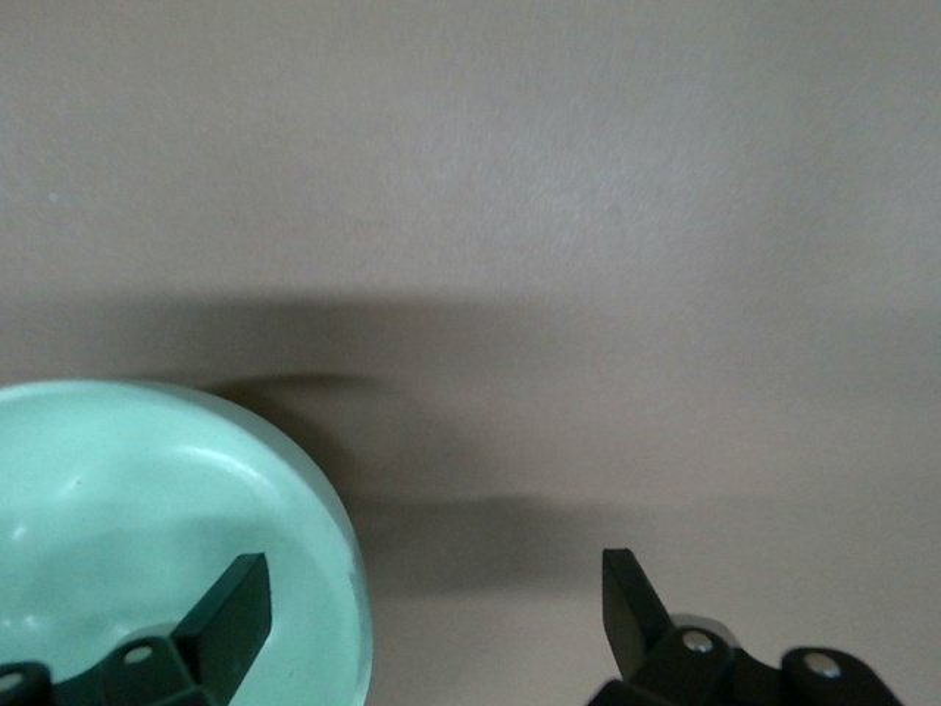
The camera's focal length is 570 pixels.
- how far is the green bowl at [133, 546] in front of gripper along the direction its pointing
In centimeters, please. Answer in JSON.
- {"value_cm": 1.8}
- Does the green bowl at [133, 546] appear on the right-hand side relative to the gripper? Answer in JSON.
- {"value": false}
